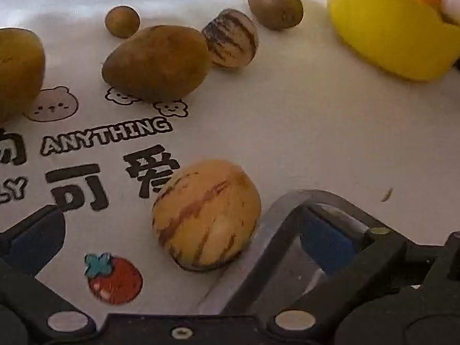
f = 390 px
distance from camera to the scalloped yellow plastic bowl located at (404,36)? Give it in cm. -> 32.4 centimeters.
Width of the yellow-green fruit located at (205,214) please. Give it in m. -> The yellow-green fruit located at (205,214): about 0.051 meters.
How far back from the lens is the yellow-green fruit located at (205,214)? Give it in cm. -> Its depth is about 16.4 centimeters.
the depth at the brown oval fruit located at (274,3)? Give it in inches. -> I'd estimate 14.5 inches.
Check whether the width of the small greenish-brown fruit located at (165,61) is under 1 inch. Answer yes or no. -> No
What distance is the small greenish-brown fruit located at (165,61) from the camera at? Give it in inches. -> Estimated at 9.6 inches.
